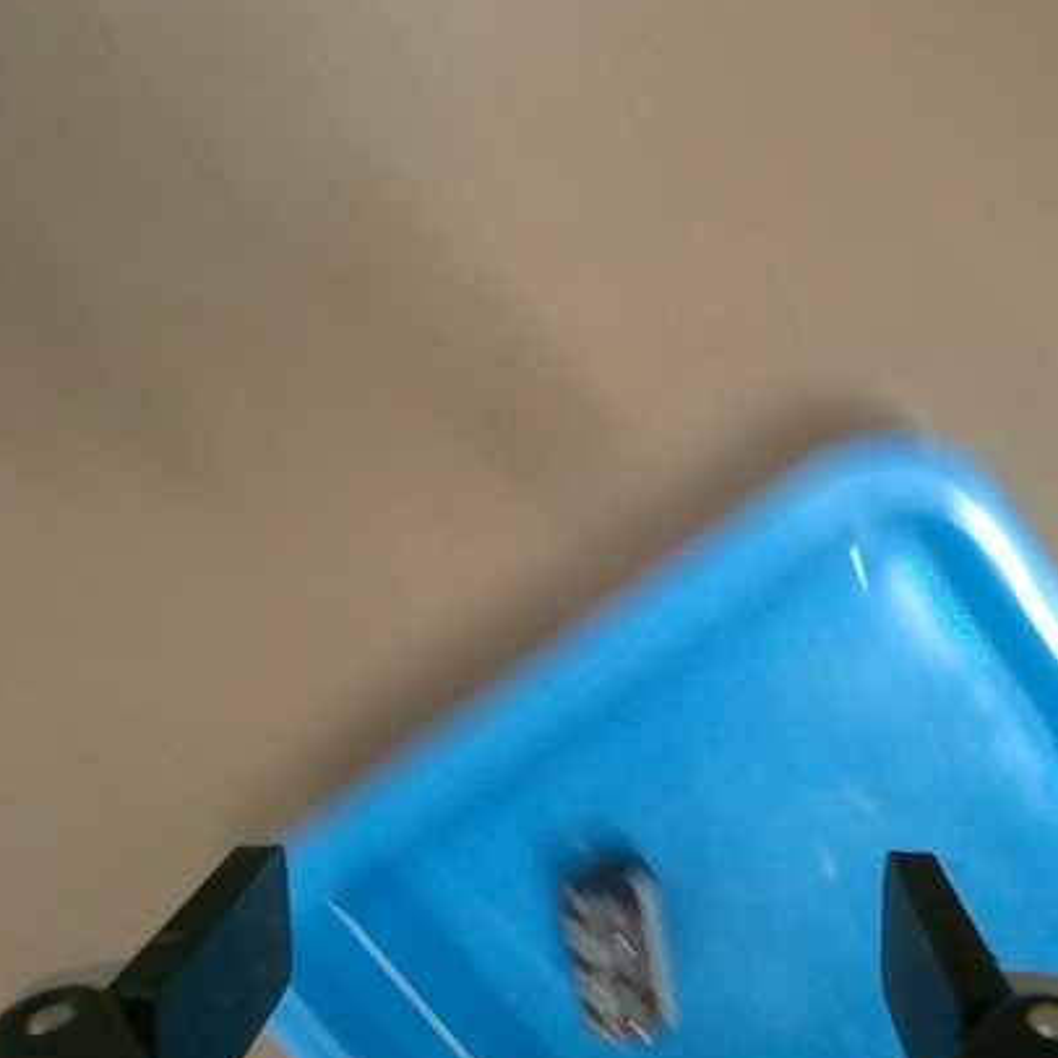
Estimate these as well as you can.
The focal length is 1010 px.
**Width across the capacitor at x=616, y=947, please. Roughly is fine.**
3 centimetres, roughly.

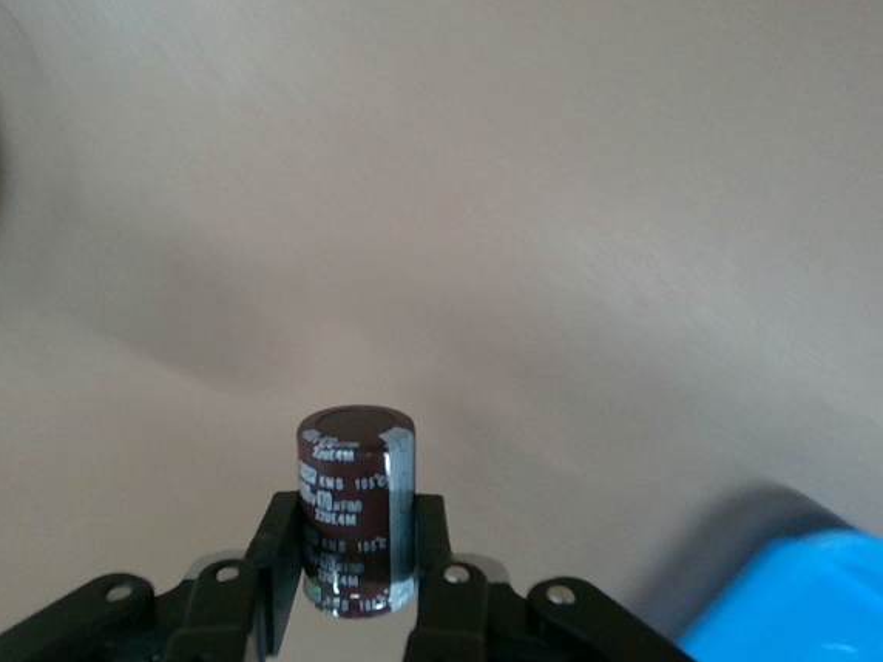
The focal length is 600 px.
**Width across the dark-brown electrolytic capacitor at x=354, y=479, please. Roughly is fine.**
3 centimetres, roughly.

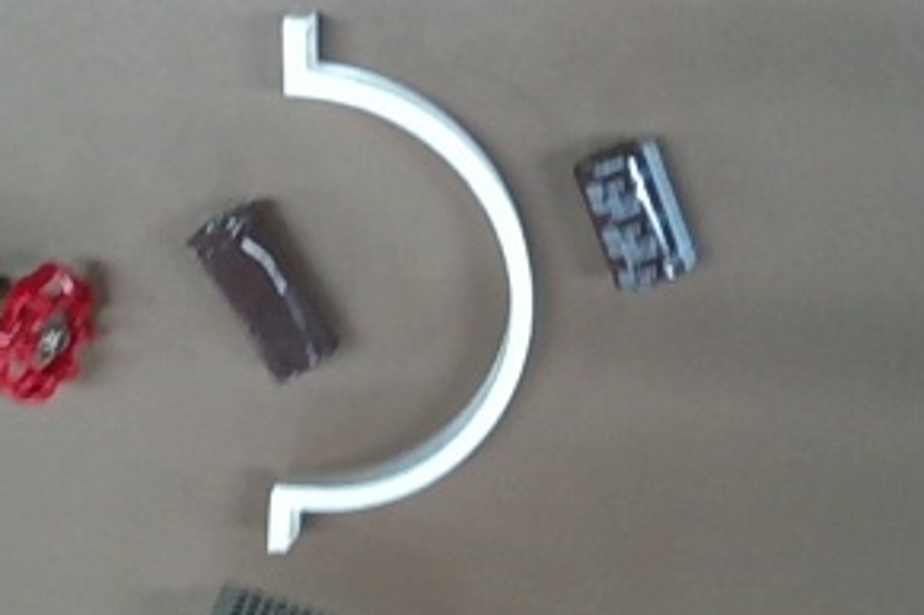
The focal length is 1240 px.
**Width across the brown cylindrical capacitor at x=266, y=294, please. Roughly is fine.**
3 centimetres, roughly.

